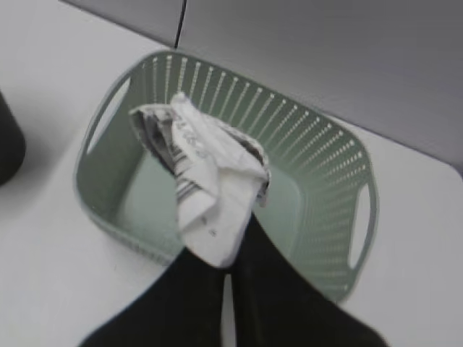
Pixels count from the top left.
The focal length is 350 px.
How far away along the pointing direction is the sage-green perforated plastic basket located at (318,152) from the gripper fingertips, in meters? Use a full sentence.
The along-axis distance from the fingertips to the sage-green perforated plastic basket located at (318,152) works out to 0.196 meters.
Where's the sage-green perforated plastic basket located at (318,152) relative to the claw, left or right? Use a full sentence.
The lateral correction needed for the sage-green perforated plastic basket located at (318,152) is to the right.
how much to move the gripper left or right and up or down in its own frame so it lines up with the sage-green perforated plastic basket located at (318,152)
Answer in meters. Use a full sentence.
The sideways and vertical offset from the gripper's axis to the sage-green perforated plastic basket located at (318,152) is 0.085 meters to the right and 0.054 meters down.
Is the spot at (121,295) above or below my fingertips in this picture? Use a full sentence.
The spot at (121,295) appears below the fingertips in the picture.
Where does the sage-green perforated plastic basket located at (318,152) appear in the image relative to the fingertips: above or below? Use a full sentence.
The sage-green perforated plastic basket located at (318,152) appears above the fingertips in the image.
